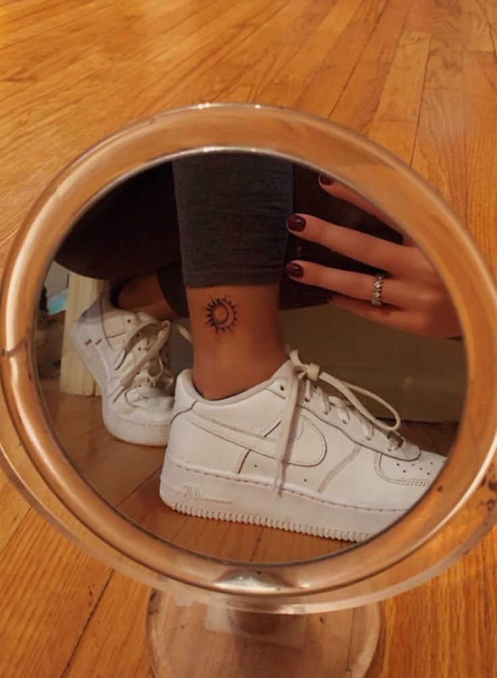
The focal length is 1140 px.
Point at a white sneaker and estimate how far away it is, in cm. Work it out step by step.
Pixel: (291, 457)
Edge pixels: (169, 443), (435, 475)
Span in the image = sqrt((435 - 169)^2 + (475 - 443)^2) = 268 px
Real span: about 23.0 cm
Depth = focal length * real span / span in the image = 1140 * 23.0 / 268 = 97.8 cm
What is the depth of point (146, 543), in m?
0.951
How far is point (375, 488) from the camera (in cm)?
95.7
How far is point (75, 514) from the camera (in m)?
0.947
